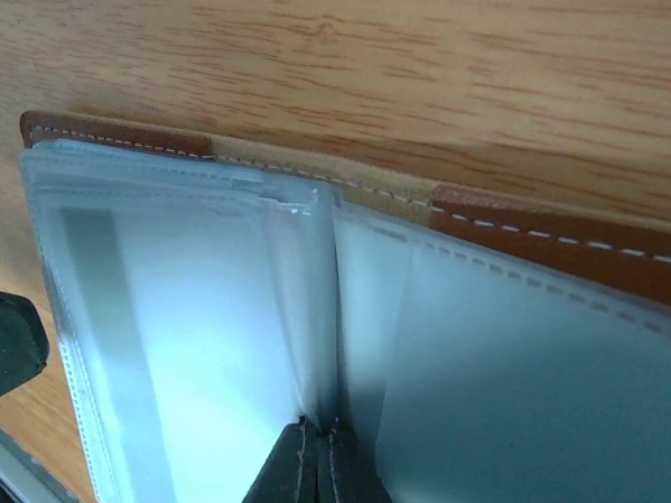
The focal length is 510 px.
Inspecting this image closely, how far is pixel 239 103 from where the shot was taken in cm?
8.5

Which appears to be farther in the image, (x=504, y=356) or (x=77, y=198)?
(x=77, y=198)

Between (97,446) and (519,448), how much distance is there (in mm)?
104

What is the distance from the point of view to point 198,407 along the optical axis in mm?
99

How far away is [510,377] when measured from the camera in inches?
2.49

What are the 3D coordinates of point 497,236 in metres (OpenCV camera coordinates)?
(0.020, -0.002, 0.064)

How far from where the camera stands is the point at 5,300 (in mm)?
97

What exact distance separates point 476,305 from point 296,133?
0.125 feet

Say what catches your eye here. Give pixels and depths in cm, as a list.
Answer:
- pale card (162,351): 9.8 cm

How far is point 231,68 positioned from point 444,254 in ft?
0.154

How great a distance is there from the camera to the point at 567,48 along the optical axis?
57 millimetres

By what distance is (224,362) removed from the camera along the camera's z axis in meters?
0.091

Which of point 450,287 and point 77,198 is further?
point 77,198

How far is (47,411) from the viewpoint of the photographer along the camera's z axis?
0.582 ft

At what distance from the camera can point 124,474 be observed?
12.0cm

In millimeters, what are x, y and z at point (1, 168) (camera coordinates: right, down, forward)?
(-93, -23, 139)

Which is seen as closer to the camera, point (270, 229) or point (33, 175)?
point (270, 229)
